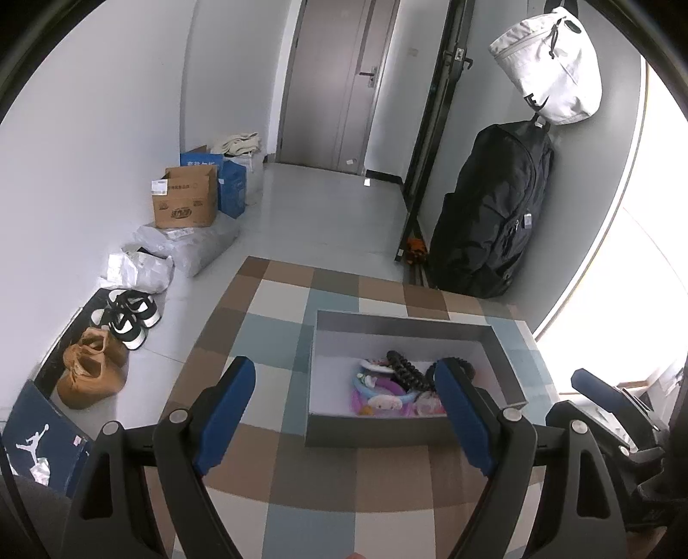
* **camera-to-grey box at <412, 428> distance:** 16.3 centimetres
* **camera depth of the spot at <555, 258>:** 39.4 centimetres
* **distance camera to the spot at <373, 174>:** 232.8 centimetres
* **measured depth of the spot at <354, 249>:** 127.2 centimetres
* **the spot at <329, 253> depth (from camera):** 120.3 centimetres
* **the spot at <312, 437> depth (from camera):** 17.2 centimetres
* **front-most of the spot at <462, 329>, the spot at <424, 253>:** The spot at <462, 329>
